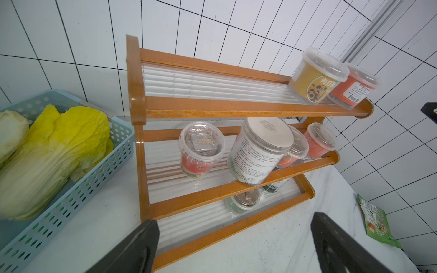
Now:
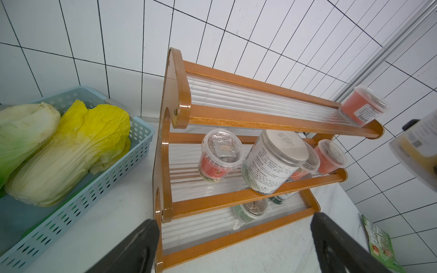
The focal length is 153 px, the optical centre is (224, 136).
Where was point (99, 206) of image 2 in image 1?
[83, 214]
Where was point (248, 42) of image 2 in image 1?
[228, 27]
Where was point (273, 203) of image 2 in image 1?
[266, 192]
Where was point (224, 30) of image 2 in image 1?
[200, 15]
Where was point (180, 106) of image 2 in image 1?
[131, 99]
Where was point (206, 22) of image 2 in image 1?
[180, 8]
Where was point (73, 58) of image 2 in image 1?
[38, 59]
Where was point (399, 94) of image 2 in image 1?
[390, 69]
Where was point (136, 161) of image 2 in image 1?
[120, 163]
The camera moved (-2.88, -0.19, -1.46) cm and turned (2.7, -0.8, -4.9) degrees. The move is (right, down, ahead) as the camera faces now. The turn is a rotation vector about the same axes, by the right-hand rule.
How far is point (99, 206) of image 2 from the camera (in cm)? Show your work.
In image 1: (83, 214)
Lens distortion: small, but non-square pixels can throw off triangulation
Depth ≈ 30.6 cm
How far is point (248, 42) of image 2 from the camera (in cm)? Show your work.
In image 1: (228, 27)
Lens distortion: small, but non-square pixels can throw off triangulation
Depth ≈ 44.6 cm
